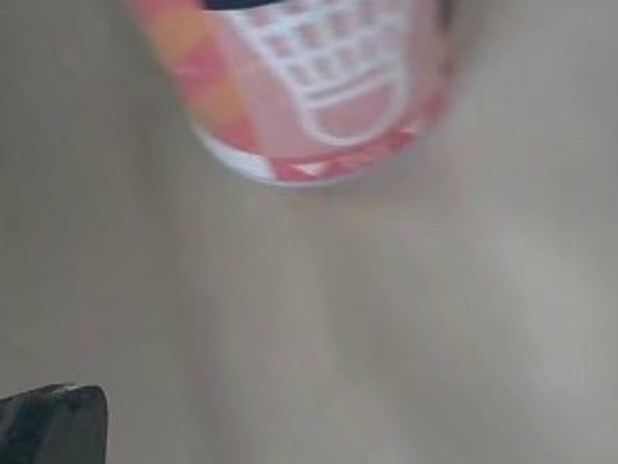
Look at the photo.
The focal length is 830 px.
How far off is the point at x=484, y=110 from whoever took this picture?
6.8 inches
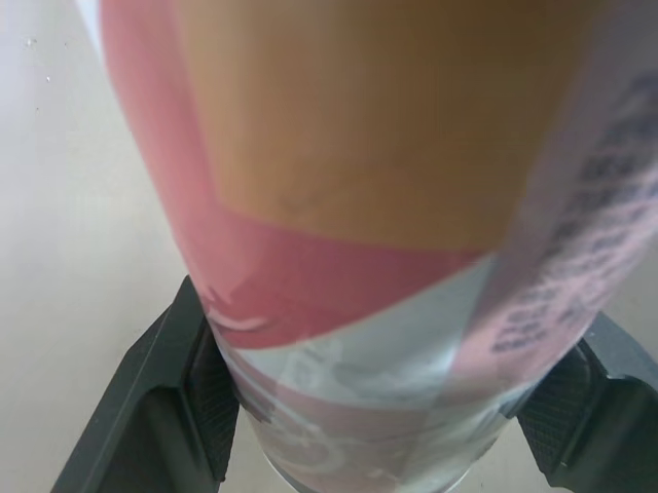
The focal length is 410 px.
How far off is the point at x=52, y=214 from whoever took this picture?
5.3 inches
